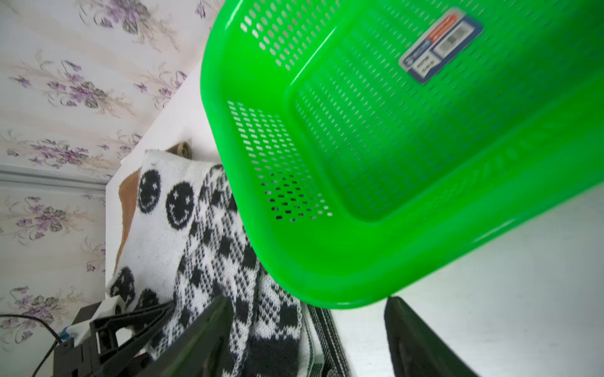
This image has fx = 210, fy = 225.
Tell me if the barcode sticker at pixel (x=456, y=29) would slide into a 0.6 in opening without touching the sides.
No
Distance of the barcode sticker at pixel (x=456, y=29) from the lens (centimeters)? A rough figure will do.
Approximately 18 cm
